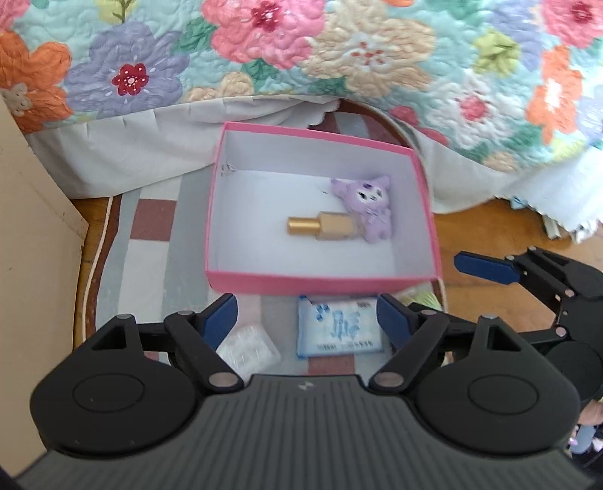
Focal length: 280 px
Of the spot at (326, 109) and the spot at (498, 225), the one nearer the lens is the spot at (326, 109).
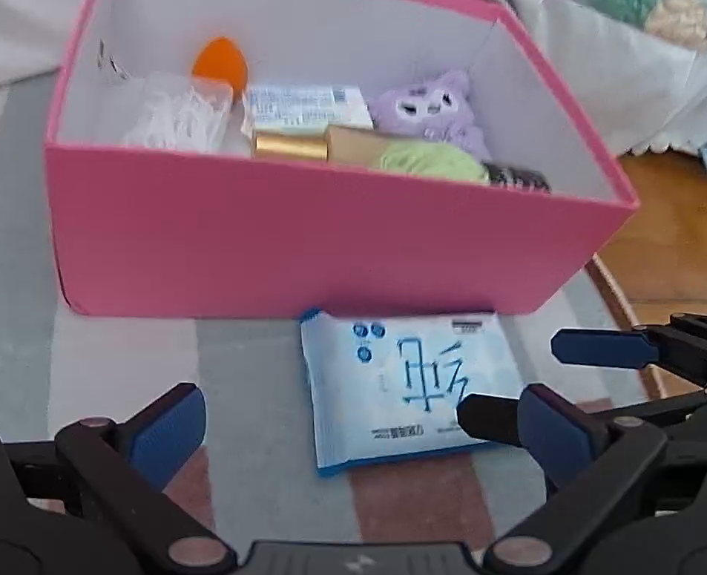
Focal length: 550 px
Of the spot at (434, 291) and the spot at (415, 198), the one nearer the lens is the spot at (415, 198).
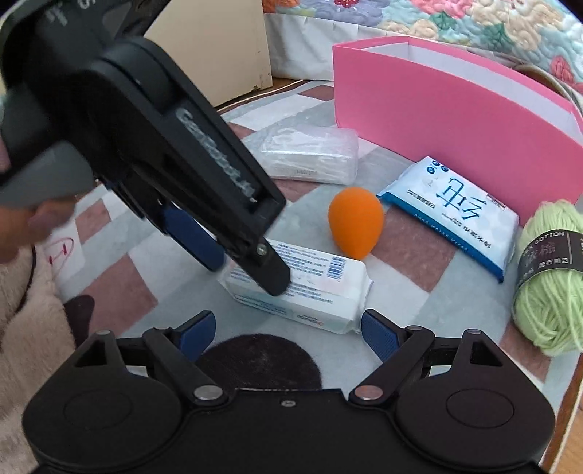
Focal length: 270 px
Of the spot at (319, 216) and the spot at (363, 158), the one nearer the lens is the spot at (319, 216).
